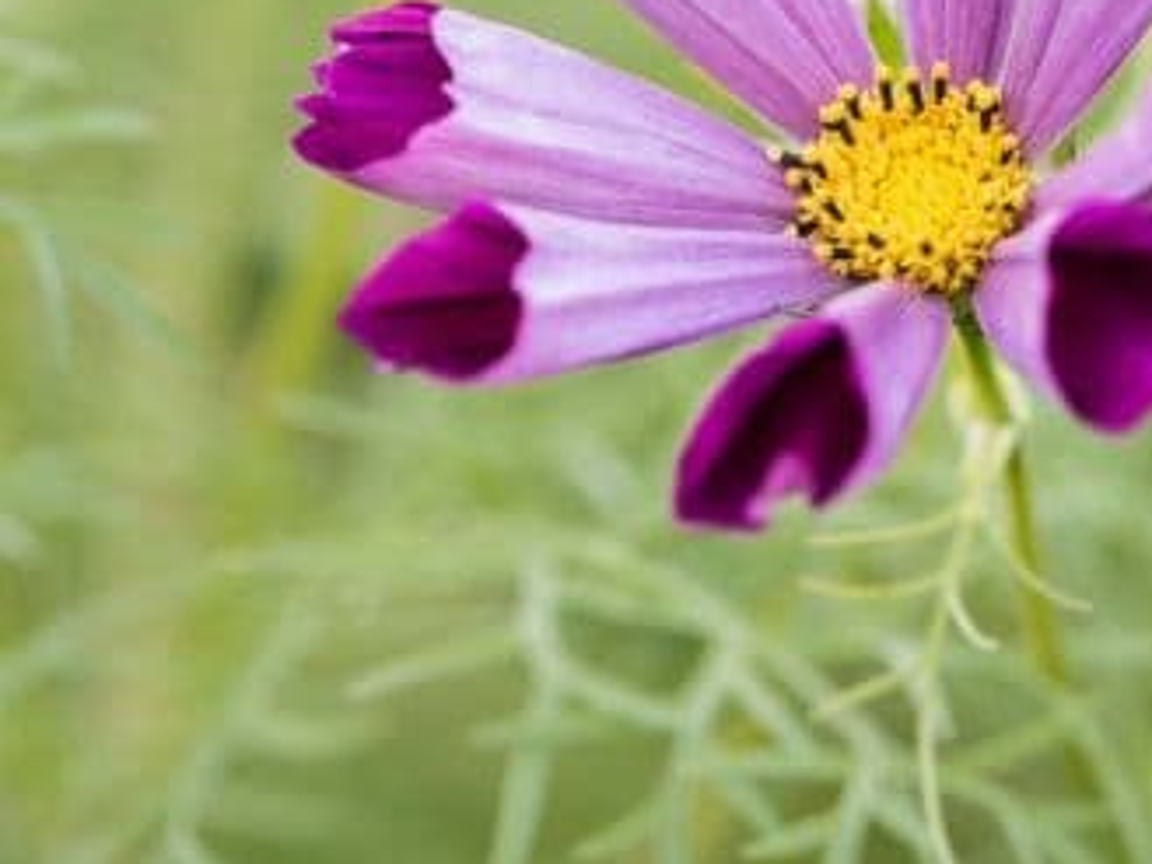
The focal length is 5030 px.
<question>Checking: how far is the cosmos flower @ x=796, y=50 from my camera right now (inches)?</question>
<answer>13.2 in</answer>
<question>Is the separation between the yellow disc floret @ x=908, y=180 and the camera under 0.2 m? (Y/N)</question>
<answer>N</answer>
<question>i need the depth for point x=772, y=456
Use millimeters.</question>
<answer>303 mm</answer>
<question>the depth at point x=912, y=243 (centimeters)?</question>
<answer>32.1 cm</answer>
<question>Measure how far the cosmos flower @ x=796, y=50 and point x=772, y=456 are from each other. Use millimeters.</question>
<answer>40 mm</answer>
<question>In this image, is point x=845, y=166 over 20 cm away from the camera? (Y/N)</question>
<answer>Y</answer>
